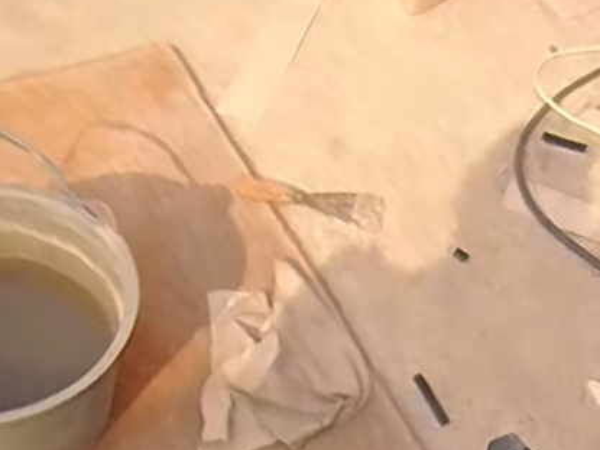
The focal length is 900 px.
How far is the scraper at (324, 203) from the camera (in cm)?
123.1
